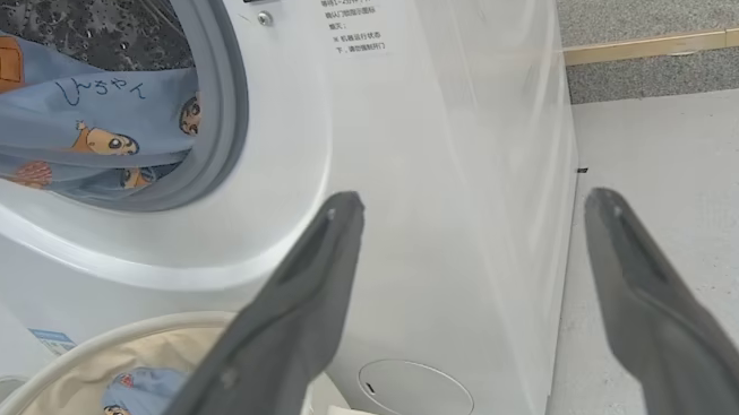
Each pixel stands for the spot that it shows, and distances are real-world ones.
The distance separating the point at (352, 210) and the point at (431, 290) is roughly 33.5 cm.
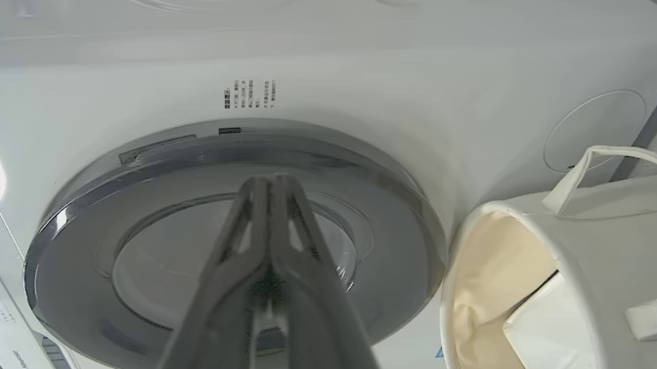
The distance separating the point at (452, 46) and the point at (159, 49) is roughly 25.8 cm.
